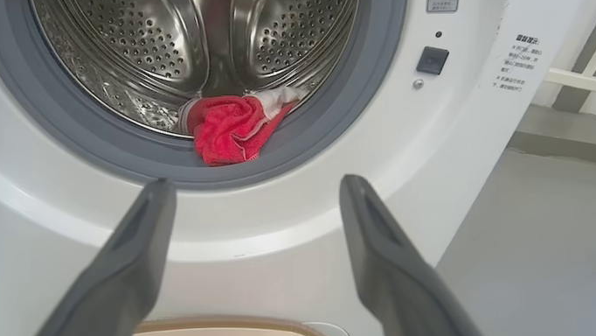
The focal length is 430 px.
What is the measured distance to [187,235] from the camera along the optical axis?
0.425m

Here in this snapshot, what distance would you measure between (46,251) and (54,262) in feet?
0.050

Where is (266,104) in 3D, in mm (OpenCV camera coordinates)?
(-31, -65, 431)

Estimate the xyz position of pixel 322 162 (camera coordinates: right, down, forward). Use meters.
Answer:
(0.023, -0.005, 0.397)

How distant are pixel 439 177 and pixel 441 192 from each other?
1.9cm

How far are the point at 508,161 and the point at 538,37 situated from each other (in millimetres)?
947

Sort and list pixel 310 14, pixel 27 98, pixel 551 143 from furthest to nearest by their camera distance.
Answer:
pixel 551 143, pixel 310 14, pixel 27 98

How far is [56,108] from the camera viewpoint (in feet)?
1.076

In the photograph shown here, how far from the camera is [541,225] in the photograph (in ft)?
3.276

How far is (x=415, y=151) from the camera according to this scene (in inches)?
15.42

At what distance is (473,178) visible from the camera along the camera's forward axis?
0.406 metres

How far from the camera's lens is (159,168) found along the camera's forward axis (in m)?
0.378

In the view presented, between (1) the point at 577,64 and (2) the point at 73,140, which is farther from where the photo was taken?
(1) the point at 577,64

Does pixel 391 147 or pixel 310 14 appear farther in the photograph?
pixel 310 14

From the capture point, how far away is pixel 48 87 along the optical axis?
0.327 m

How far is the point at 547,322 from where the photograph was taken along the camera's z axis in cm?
77.6

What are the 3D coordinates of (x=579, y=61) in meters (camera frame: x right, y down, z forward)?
(0.896, -0.339, 1.388)

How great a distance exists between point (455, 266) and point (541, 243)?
0.249 m

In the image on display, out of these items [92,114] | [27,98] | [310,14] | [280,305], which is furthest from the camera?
[310,14]

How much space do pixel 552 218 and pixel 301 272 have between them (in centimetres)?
81.4

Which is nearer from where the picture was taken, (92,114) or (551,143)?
(92,114)

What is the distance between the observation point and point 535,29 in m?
0.324

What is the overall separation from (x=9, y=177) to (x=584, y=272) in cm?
100.4
